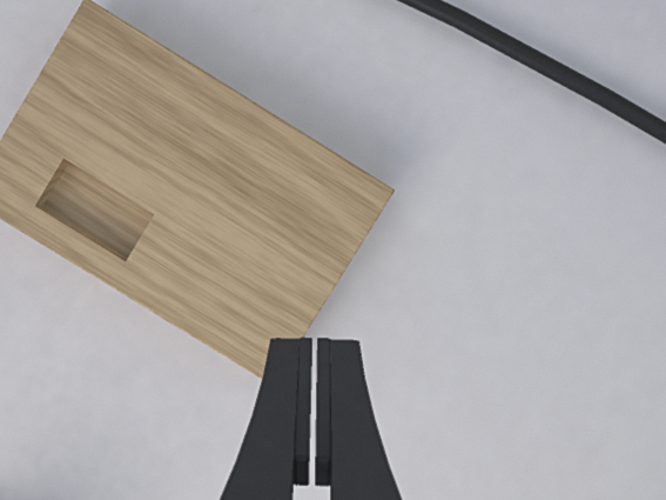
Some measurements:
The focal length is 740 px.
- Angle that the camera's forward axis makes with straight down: 4°
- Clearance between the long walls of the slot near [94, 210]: 1.5 cm
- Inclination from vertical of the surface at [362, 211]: 90°
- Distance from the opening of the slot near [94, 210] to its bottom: 0.6 cm
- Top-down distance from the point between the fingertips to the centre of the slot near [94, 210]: 6.2 cm
